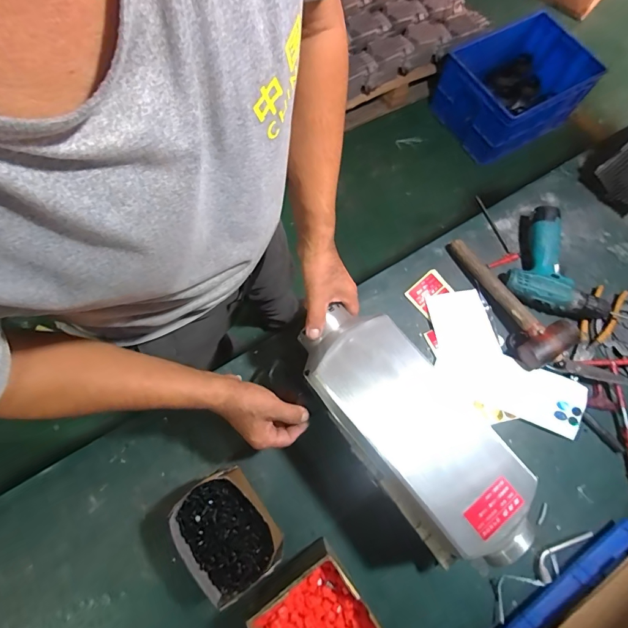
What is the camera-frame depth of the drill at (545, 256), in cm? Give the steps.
Edge pixels: (536, 207), (595, 319)
Actual size across the line of sight ≈ 24.4 cm
Size in pixels = sqrt((595 - 536)^2 + (319 - 207)^2) = 127 px
Focal length ≈ 370 px
Depth = focal length * actual size / size in pixels = 370 * 24.4 / 127 = 71.1 cm
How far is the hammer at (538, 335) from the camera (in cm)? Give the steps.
Edge pixels: (446, 246), (577, 343)
Actual size across the line of sight ≈ 30.4 cm
Size in pixels = sqrt((577 - 446)^2 + (343 - 246)^2) = 163 px
Depth = focal length * actual size / size in pixels = 370 * 30.4 / 163 = 69.0 cm
